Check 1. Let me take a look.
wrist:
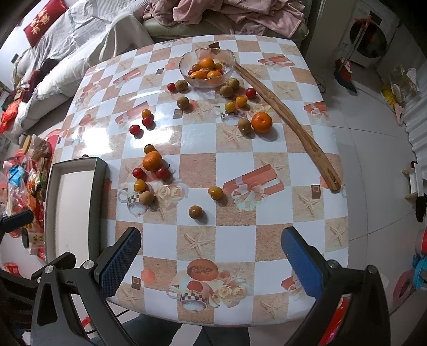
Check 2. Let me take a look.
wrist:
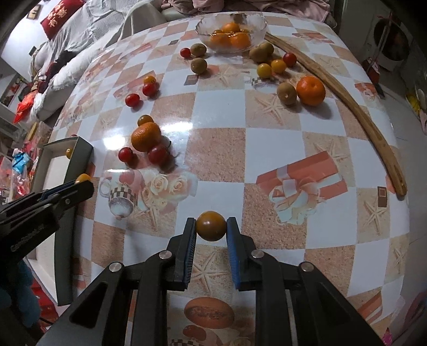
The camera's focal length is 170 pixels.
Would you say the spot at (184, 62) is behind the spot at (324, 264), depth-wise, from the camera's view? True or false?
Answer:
true
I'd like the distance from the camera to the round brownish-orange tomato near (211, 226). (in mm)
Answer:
109
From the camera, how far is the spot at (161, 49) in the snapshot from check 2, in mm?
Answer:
283
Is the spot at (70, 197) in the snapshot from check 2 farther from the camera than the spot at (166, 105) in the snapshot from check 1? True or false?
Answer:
false
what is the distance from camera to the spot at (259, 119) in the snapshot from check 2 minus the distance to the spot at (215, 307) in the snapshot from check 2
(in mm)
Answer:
55
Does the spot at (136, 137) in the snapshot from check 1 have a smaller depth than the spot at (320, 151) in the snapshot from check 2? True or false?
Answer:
false
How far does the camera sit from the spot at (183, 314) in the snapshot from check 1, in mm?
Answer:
214
